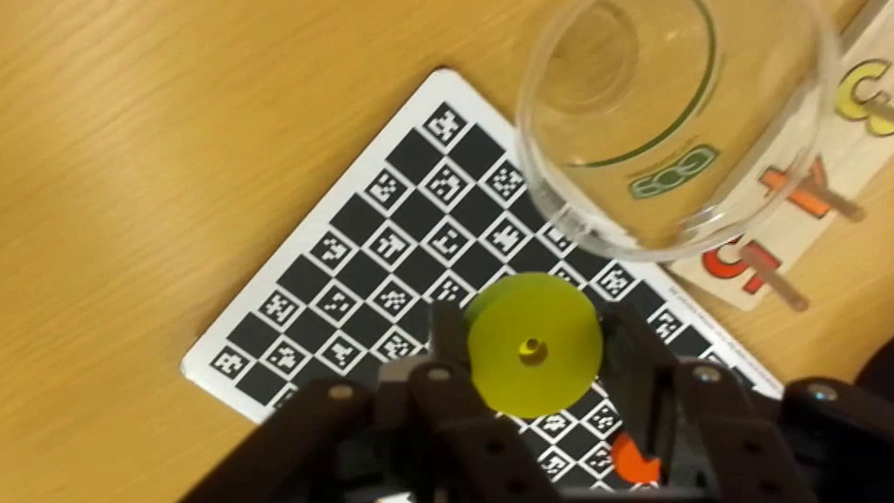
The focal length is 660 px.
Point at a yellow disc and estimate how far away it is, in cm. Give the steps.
Location: (533, 327)
Edges: (525, 274), (545, 414)
Span in the image = √((545 - 525)² + (414 - 274)²) = 141 px
True span ≈ 3.6 cm
Depth = focal length · true span / span in the image = 660 · 3.6 / 141 = 16.9 cm
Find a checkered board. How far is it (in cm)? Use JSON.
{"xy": [425, 225], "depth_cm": 31.5}
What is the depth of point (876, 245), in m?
0.34
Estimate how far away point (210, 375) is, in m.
0.34
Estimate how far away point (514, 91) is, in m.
0.30
